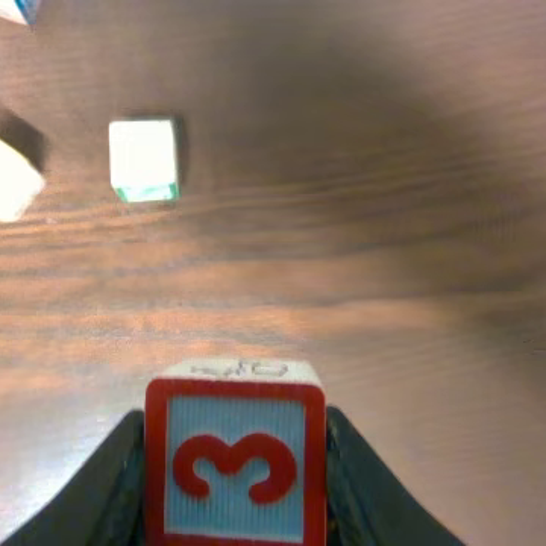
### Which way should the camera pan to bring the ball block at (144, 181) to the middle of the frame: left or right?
left

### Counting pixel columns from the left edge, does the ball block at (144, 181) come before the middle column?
yes

